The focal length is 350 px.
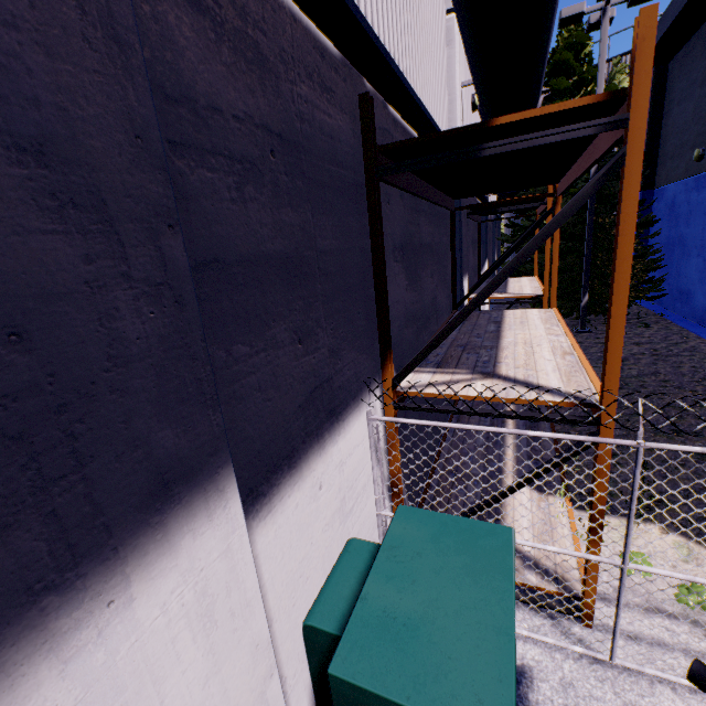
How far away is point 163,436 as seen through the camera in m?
1.10

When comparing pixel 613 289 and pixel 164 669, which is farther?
pixel 613 289

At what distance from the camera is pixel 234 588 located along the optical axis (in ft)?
4.57

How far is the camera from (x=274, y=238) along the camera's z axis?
1.92 m

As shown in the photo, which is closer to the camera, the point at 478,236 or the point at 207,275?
the point at 207,275

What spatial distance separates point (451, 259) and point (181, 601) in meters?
7.02

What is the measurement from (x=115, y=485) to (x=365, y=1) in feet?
13.2

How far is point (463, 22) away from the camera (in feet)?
11.5

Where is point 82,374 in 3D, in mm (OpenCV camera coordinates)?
(-678, 54, 884)

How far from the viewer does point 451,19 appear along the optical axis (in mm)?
6336

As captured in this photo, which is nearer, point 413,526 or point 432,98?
point 413,526

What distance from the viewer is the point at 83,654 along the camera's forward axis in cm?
90

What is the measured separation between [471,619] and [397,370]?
8.09ft

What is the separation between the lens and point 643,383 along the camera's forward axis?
8.30 metres

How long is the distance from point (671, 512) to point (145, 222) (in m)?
6.35

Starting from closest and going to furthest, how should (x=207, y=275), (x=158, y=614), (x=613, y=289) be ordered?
(x=158, y=614) < (x=207, y=275) < (x=613, y=289)

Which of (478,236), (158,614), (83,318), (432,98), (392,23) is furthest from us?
(478,236)

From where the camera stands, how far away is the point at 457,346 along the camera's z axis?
482 cm

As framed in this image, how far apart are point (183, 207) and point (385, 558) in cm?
240

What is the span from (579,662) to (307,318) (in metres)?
3.77

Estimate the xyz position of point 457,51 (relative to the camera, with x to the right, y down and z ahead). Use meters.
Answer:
(1.91, -5.52, 6.46)

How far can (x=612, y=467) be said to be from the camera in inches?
217

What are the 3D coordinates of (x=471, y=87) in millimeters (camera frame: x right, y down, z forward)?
(3449, -7715, 10266)
